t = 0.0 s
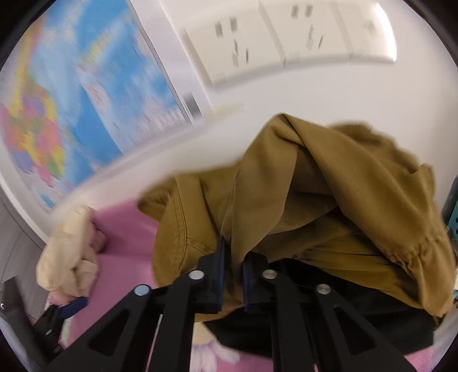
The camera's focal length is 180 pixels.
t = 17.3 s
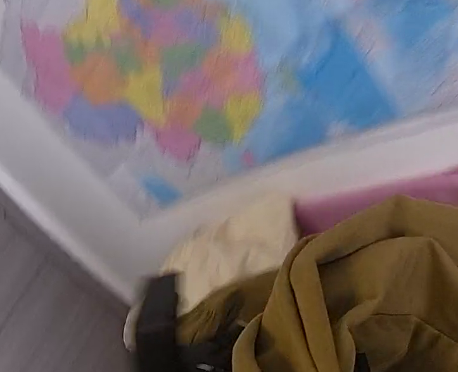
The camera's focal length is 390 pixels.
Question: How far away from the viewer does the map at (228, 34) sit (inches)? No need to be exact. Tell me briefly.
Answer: Maybe 19 in.

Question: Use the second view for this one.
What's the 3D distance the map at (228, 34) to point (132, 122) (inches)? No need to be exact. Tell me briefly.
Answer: About 13 in.

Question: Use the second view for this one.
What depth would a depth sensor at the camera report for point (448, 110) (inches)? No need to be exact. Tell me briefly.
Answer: That's 15 in.

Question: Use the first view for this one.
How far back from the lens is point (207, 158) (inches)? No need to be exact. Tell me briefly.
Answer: 9 in or so.

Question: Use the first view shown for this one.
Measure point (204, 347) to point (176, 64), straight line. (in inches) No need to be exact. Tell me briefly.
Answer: It comes to 13 in.

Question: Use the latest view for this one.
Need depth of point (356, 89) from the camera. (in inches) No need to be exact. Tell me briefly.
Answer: Maybe 17 in.

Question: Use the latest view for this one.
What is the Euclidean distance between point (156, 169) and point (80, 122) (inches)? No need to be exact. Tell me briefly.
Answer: Around 9 in, point to point.

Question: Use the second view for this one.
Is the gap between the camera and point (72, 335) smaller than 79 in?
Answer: yep

